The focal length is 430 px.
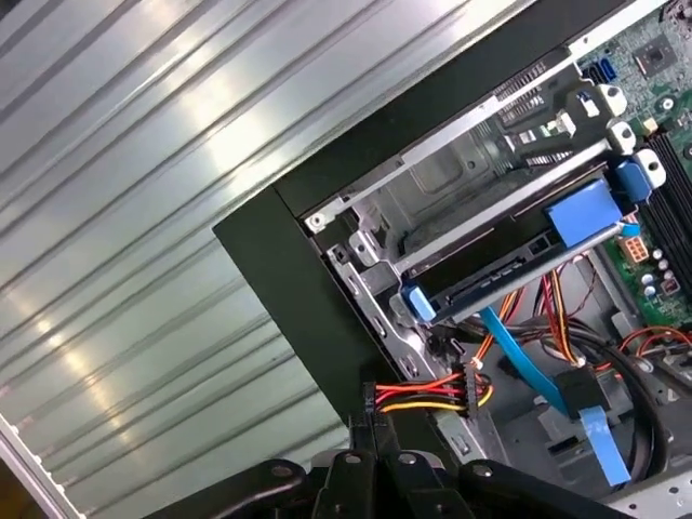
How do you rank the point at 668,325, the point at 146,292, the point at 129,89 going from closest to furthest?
the point at 668,325 < the point at 129,89 < the point at 146,292

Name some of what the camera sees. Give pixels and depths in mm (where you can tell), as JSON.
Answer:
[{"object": "red-yellow cables", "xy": [434, 395]}, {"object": "grey-metal blue-railed disk", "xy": [497, 283], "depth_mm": 208}]

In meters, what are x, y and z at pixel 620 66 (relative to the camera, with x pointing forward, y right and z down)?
(0.295, 0.192, -0.139)

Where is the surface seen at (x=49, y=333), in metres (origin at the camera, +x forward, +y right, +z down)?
(0.419, -0.294, 0.068)

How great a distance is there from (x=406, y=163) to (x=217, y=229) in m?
0.088

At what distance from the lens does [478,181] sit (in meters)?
0.333

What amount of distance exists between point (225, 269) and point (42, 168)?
0.192 m

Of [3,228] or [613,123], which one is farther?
[3,228]

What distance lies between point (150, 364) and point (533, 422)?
34.8cm

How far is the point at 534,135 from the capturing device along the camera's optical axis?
0.878 ft

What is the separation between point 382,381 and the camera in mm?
197

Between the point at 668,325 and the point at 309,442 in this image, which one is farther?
the point at 309,442

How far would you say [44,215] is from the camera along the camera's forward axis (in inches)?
15.56

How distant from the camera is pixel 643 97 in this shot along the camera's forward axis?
0.297 meters

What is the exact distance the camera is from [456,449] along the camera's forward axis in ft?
0.665

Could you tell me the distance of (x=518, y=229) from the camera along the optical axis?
0.640 feet

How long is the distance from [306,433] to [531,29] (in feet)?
1.195

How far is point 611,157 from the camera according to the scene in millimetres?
183
